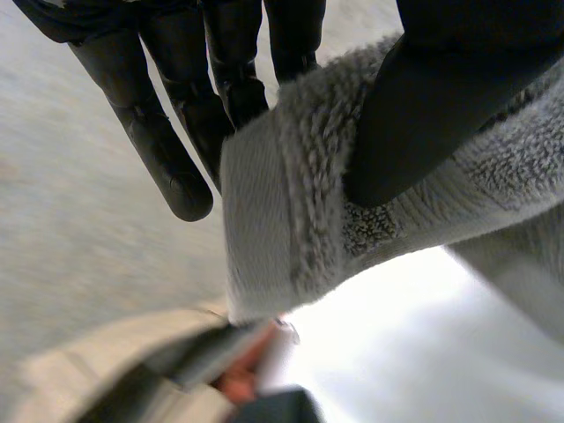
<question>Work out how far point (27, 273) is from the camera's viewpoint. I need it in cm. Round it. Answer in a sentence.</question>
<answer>Looking through the camera, point (27, 273) is about 50 cm away.</answer>
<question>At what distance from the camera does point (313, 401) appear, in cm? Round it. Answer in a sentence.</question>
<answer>From the viewpoint of this photo, point (313, 401) is 28 cm away.</answer>
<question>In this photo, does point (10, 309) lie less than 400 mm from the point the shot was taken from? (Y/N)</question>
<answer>N.</answer>
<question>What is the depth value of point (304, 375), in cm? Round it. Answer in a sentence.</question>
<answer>Seen from the camera, point (304, 375) lies at a depth of 31 cm.</answer>
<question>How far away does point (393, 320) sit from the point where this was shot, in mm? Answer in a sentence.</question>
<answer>From where the picture was taken, point (393, 320) is about 266 mm away.</answer>
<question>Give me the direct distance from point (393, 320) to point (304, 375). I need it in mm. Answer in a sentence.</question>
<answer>Measured in 3D, the distance from point (393, 320) to point (304, 375) is 100 mm.</answer>
